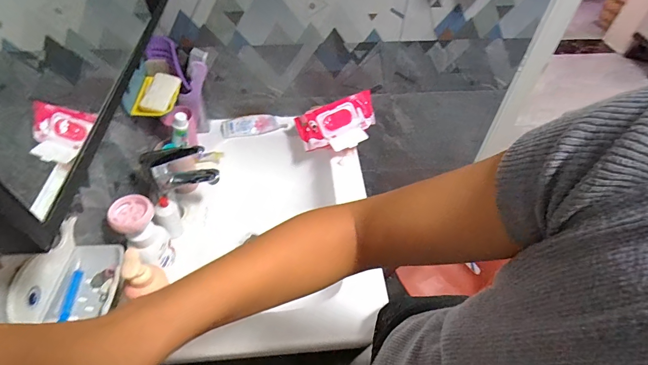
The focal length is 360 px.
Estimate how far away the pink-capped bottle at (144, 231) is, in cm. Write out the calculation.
Edges: (116, 200), (172, 263)
Actual size ≈ 14.8 cm
Size in the image = √((172 − 116)² + (263 − 200)²) = 84 px
Distance from the camera = focal length × actual size ÷ size in the image = 360 × 14.8 ÷ 84 = 63.4 cm
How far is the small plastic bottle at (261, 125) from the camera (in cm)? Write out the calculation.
Edges: (220, 128), (292, 121)
Actual size ≈ 18.7 cm
Size in the image = √((292 − 220)² + (128 − 121)²) = 72 px
Distance from the camera = focal length × actual size ÷ size in the image = 360 × 18.7 ÷ 72 = 93.5 cm
